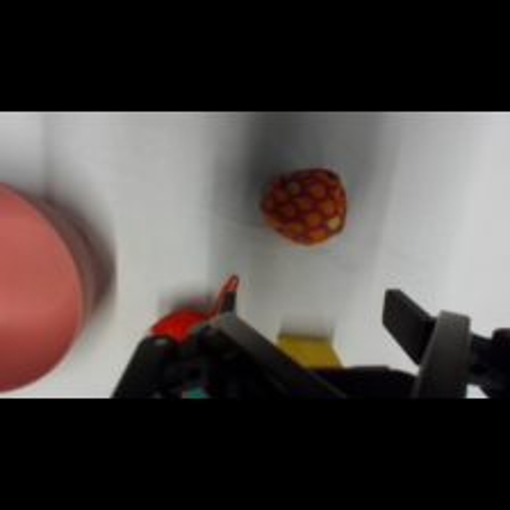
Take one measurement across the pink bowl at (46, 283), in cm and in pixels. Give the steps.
True span ≈ 13.7 cm
Edges: (46, 203), (46, 372)
Span in pixels = 372 - 203 = 169 px
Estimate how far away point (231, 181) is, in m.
0.249
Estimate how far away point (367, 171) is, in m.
0.253
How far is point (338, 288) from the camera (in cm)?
27.6
